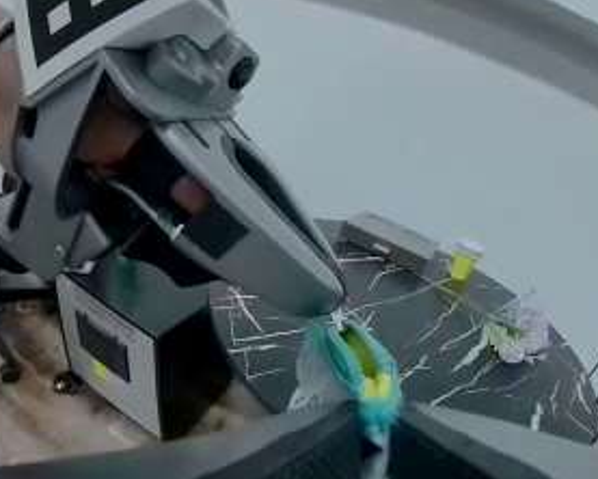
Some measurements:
- Say the depth of point 322,277. Measure in cm.
- 13.8 centimetres.
- Estimate the camera's range to point 571,337. Measure in cm.
- 85.5 centimetres.
- What's the depth of point 493,266 in this frame (cm)?
- 90.3 centimetres.
- What's the depth to point 223,124 (cm)?
- 16.2 centimetres.
